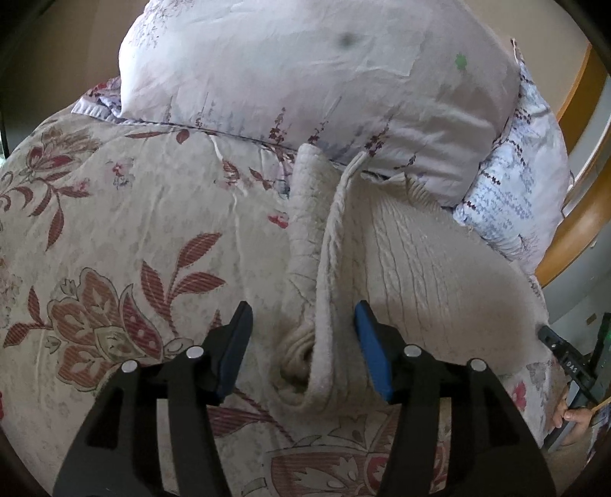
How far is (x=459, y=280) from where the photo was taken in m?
0.208

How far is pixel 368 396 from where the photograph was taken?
0.100m

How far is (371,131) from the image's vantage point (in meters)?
0.206

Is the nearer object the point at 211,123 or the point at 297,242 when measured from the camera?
the point at 297,242

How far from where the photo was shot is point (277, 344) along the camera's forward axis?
0.391 ft

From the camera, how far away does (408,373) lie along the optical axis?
0.069 meters

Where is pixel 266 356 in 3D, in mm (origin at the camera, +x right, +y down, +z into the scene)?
(-20, 56, 113)

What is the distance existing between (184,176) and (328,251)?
128 millimetres

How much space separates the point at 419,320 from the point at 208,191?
0.600ft

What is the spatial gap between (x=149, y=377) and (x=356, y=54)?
0.819ft

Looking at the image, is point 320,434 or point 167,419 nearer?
point 167,419

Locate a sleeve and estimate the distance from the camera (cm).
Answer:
(306, 229), 15.2 cm

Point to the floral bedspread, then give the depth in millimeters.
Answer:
(115, 237), 113 millimeters

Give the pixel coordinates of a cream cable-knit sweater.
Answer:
(432, 260)

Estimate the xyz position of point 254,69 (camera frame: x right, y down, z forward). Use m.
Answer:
(-0.042, -0.151, 0.152)

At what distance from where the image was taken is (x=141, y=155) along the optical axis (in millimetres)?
159

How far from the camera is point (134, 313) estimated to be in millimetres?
95

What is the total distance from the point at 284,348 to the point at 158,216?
0.380 feet

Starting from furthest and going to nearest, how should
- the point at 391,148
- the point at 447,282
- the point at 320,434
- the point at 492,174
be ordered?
the point at 492,174, the point at 391,148, the point at 447,282, the point at 320,434

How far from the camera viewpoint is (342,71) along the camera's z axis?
0.156 metres
